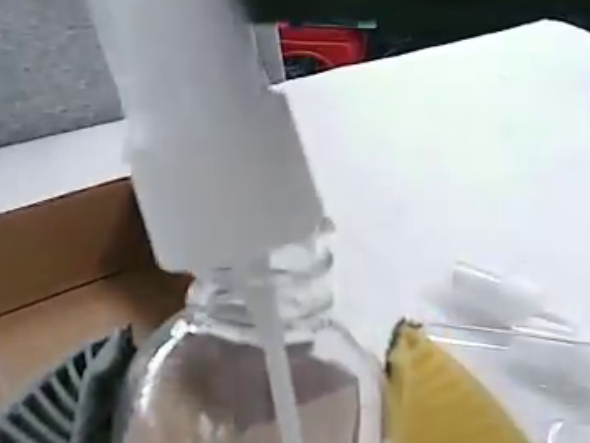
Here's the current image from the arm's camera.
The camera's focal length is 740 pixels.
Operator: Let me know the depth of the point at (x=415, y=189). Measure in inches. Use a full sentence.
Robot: Relative to the camera, the point at (x=415, y=189) sits at a depth of 18.0 in.
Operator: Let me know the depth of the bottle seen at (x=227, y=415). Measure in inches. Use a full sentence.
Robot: Relative to the camera, the bottle seen at (x=227, y=415) sits at a depth of 3.9 in.
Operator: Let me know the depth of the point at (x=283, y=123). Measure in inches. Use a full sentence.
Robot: Relative to the camera, the point at (x=283, y=123) sits at a depth of 3.8 in.
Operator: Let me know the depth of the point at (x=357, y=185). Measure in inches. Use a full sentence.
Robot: Relative to the camera, the point at (x=357, y=185) sits at a depth of 18.0 in.
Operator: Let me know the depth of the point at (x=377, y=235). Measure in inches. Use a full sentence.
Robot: Relative to the camera, the point at (x=377, y=235) sits at a depth of 16.2 in.
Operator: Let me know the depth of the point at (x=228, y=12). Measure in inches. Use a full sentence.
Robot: Relative to the camera, the point at (x=228, y=12) sits at a depth of 3.5 in.
